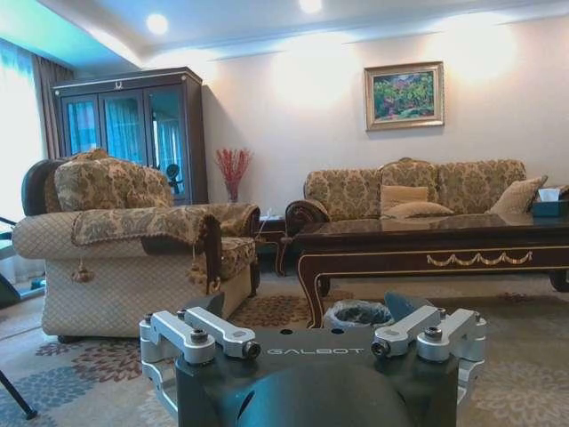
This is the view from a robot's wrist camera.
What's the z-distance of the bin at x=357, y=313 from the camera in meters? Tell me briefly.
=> About 1.35 m from the camera.
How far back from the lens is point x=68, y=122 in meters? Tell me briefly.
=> Roughly 3.93 m from the viewpoint.
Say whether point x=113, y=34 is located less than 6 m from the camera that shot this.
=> yes
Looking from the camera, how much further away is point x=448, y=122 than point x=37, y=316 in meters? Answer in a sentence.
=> Point x=448, y=122 is 1.34 m farther back.
